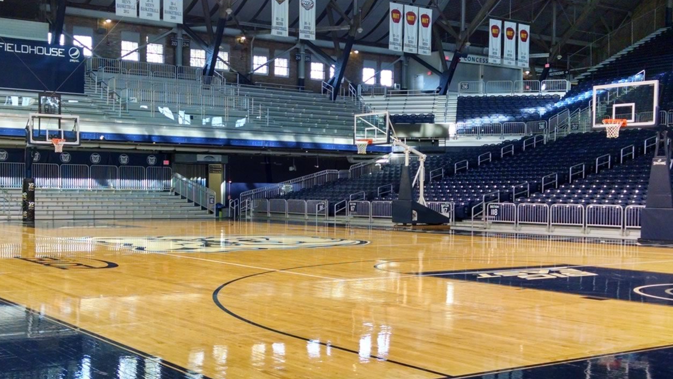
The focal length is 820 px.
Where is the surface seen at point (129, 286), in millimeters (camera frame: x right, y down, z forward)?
(-2779, 1303, 10834)

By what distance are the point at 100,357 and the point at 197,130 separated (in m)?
29.2

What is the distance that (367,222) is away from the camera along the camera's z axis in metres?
29.7

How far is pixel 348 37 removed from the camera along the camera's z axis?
1527 inches

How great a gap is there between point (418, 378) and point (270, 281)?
6135 millimetres

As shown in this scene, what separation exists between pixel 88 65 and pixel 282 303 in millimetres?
29331

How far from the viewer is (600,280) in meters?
12.5

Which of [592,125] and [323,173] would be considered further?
[323,173]

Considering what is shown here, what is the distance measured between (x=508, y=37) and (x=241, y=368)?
115 ft

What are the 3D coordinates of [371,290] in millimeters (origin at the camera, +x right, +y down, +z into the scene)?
(462, 1339, 10781)

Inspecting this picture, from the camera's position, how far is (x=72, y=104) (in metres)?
33.4

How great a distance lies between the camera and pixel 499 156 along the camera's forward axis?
117 ft

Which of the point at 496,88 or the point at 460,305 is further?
the point at 496,88

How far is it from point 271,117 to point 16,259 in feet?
78.5

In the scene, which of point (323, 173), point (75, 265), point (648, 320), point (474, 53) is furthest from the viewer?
point (474, 53)

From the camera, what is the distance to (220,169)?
130 ft

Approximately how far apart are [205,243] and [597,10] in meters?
35.3

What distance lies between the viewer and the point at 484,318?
855 centimetres

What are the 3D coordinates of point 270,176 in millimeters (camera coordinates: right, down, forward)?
(-3316, -645, 40687)

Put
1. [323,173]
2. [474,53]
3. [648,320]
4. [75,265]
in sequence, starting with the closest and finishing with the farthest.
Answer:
[648,320], [75,265], [323,173], [474,53]

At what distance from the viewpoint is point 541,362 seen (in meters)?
6.39

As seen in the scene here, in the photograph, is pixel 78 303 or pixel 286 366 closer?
pixel 286 366

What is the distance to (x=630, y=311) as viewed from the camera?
931 centimetres
